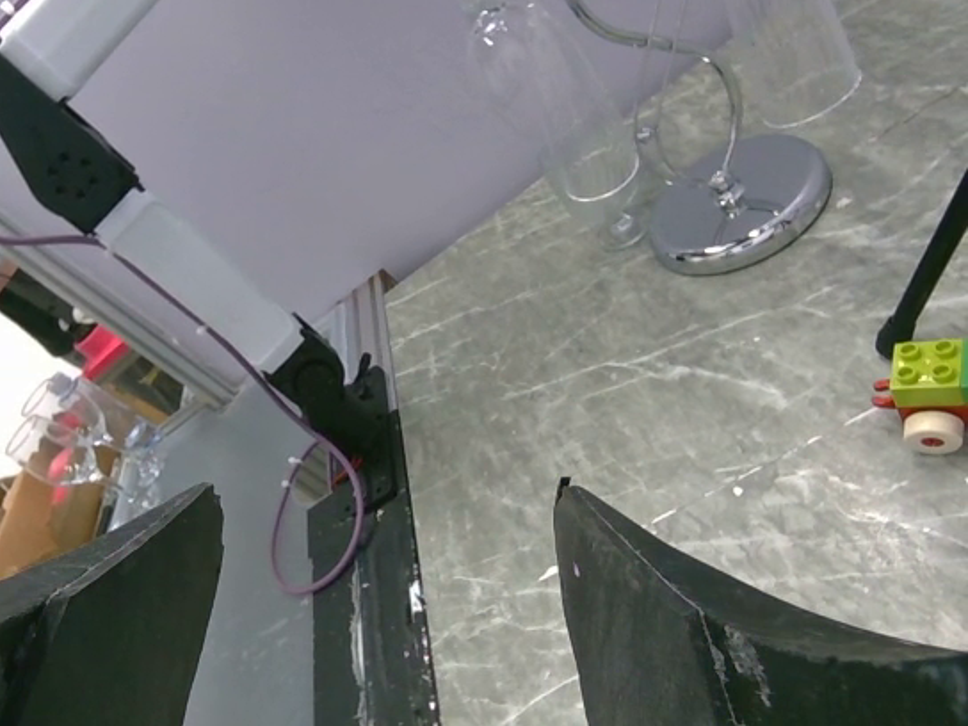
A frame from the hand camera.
The approach-axis offset between the TCP and the colourful toy brick car at <926, 388> is 16.9 centimeters.
In the photo, the colourful toy brick car at <926, 388> is found to the right of the gripper.
